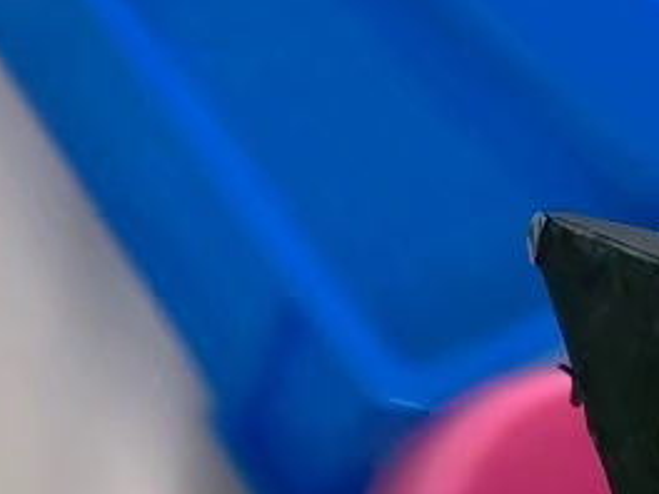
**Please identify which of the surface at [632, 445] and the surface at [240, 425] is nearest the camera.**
surface at [632, 445]

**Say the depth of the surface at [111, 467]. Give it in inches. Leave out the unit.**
9.7

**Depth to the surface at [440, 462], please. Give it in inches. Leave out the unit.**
7.1

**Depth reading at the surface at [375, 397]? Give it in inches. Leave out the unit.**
7.7

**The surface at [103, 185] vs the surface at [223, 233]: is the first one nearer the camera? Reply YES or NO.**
NO

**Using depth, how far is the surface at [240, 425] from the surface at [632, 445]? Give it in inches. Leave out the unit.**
6.8

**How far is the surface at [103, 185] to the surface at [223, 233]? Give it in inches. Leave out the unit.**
2.7

